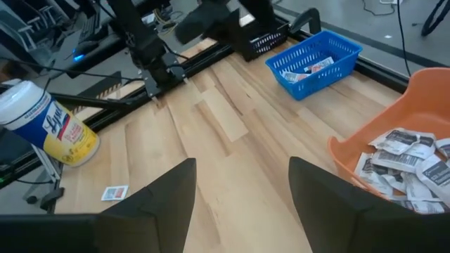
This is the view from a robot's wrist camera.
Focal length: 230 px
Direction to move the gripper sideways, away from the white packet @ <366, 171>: left.
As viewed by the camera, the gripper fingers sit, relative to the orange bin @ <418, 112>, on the left.
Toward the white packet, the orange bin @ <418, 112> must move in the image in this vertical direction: down.
